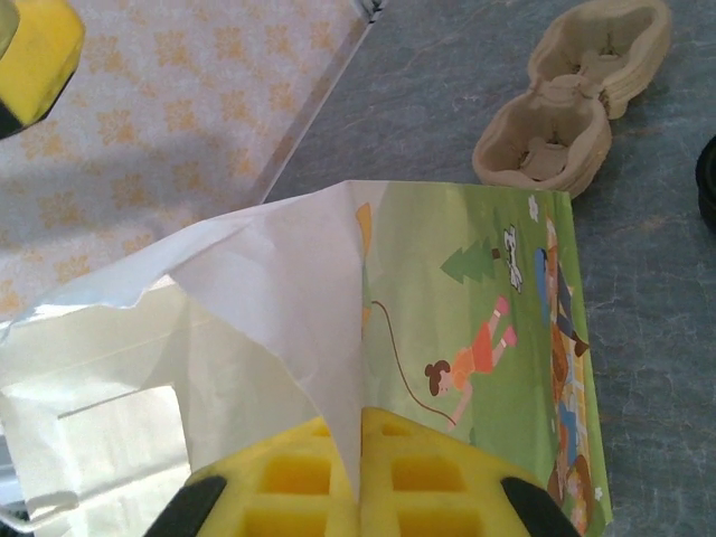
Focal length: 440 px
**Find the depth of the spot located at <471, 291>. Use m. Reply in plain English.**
Depth: 0.137 m.

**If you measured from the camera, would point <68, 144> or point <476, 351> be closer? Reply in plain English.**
It looks like point <476, 351> is nearer.

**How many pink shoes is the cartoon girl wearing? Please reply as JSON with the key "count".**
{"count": 2}

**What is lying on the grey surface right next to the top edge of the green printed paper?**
A beige moulded container

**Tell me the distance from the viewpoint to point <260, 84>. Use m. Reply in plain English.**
Roughly 0.757 m from the viewpoint.

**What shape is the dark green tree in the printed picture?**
It is a pointed, roughly triangular shape with jagged edges.

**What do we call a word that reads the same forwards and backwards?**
Such a word is called a palindrome.

